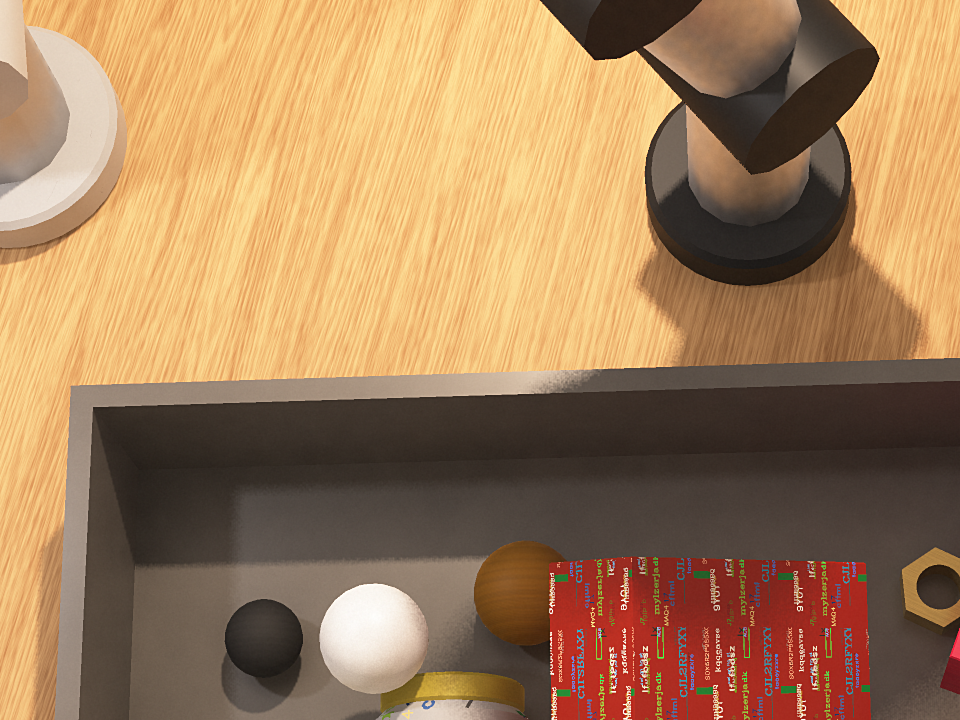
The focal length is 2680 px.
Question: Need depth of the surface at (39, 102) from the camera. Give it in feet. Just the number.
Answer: 4.9

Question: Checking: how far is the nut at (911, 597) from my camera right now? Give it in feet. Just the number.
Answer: 4.7

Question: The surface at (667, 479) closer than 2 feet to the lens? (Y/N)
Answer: N

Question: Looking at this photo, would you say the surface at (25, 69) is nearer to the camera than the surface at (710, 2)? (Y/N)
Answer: N

